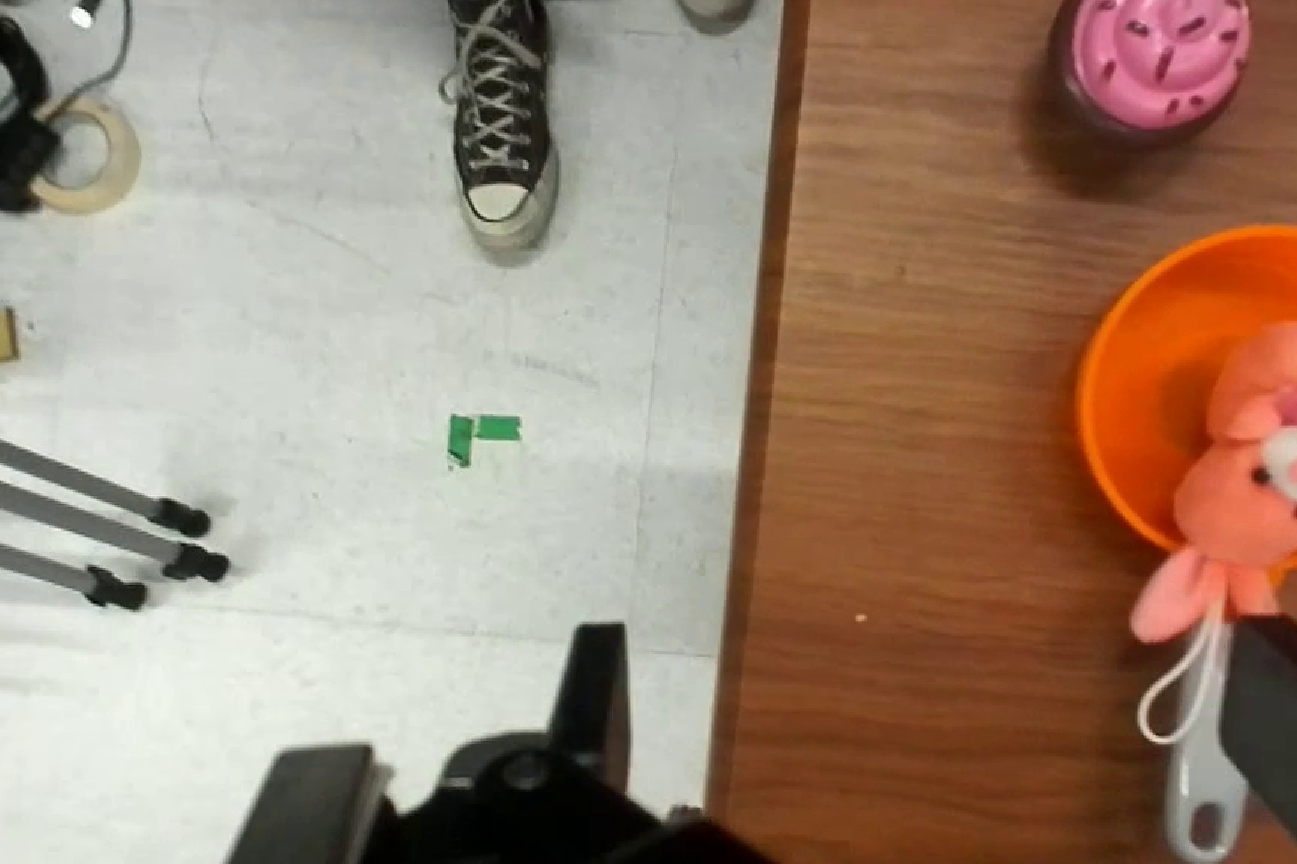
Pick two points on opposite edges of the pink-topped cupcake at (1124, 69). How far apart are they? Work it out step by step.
Actual size ≈ 4.4 cm
Edge pixels: (1059, 69), (1242, 69)
Apparent size = 1242 - 1059 = 183 px
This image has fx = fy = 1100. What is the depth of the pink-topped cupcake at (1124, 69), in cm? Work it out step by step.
Distance from the camera = focal length · actual size / apparent size = 1100 · 4.4 / 183 = 26.4 cm
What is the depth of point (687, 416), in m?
1.08
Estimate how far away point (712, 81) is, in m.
1.08
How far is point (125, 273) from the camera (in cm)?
110.1
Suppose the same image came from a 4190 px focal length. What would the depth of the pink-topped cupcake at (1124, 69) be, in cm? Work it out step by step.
Distance from the camera = focal length · actual size / apparent size = 4190 · 4.4 / 183 = 100.7 cm
